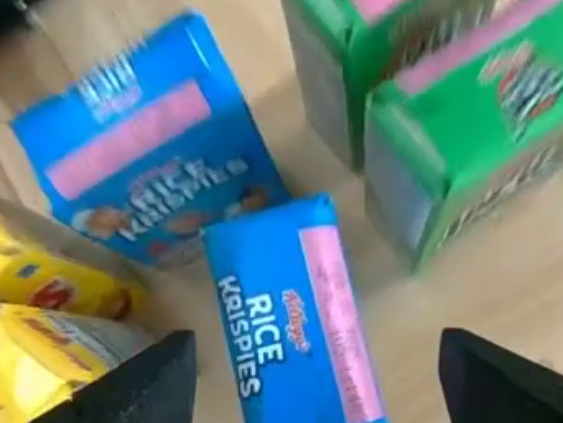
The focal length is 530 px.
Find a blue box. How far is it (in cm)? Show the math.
Pixel: (152, 162)
Edge pixels: (54, 216), (244, 101)
Size in pixels = √((244 − 54)² + (216 − 101)²) = 222 px
Real size ≈ 7.0 cm
Depth = focal length × real size / size in pixels = 530 × 7.0 / 222 = 16.7 cm
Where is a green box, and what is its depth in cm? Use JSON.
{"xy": [374, 12], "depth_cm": 16.1}
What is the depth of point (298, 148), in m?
0.287
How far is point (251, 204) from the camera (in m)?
0.237
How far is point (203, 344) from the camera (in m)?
0.275
